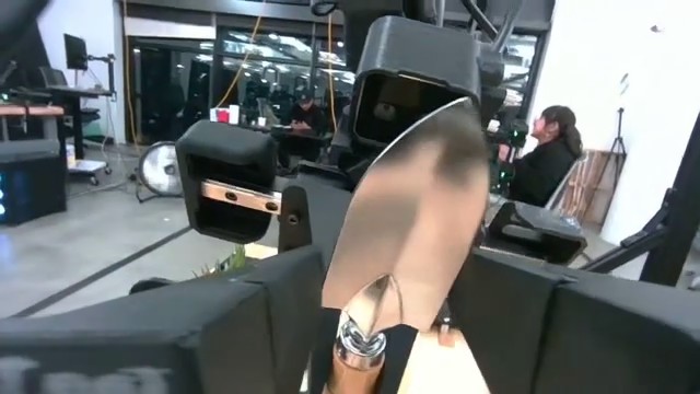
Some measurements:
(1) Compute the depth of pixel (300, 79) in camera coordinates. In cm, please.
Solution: Close to 407.8 centimetres.
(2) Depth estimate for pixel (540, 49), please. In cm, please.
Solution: Roughly 370.0 centimetres from the viewpoint.
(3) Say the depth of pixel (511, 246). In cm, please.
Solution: About 16.6 centimetres.
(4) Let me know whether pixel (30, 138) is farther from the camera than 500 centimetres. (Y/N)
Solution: N
